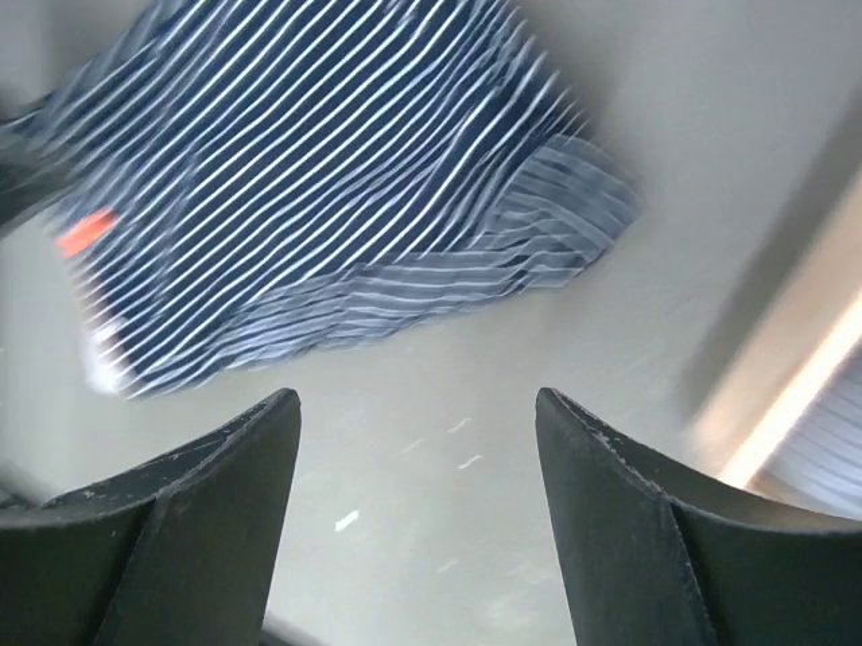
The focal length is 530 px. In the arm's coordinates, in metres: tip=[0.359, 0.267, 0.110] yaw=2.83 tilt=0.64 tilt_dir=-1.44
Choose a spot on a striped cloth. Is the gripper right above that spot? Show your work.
Striped cloth: pixel (321, 171)
Going straight down, the gripper lands at: (484, 312)
Gap right in the picture ≈ -0.075 m
Gap up in the picture ≈ 0.060 m
Picture right, in the arm's axes = (cos(yaw), sin(yaw)) = (cos(2.83), sin(2.83)) = (-0.952, 0.307)
Picture up, in the arm's axes = (-sin(yaw), cos(yaw)) = (-0.307, -0.952)
Move = gap right · picture right + gap up · picture up = -0.075 · (-0.952, 0.307) + 0.060 · (-0.307, -0.952) = (0.053, -0.080) m
Goal = tip + move = (0.359, 0.267) + (0.053, -0.080) = (0.412, 0.187) m
Length of the move = √(0.053² + (-0.080)²) = 0.096 m
Lined up (within 0.02 m)? 0.096 ≥ 0.02, so no
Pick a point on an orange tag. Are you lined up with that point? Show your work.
Orange tag: pixel (94, 225)
Going straight down, the gripper lands at: (484, 312)
Gap right in the picture ≈ -0.212 m
Gap up in the picture ≈ 0.031 m
Picture right, in the arm's axes = (cos(yaw), sin(yaw)) = (cos(2.83), sin(2.83)) = (-0.952, 0.307)
Picture up, in the arm's axes = (-sin(yaw), cos(yaw)) = (-0.307, -0.952)
Move = gap right · picture right + gap up · picture up = -0.212 · (-0.952, 0.307) + 0.031 · (-0.307, -0.952) = (0.192, -0.095) m
Goal = tip + move = (0.359, 0.267) + (0.192, -0.095) = (0.551, 0.172) m
Length of the move = √(0.192² + (-0.095)²) = 0.214 m
Lined up (within 0.02 m)? 0.214 ≥ 0.02, so no
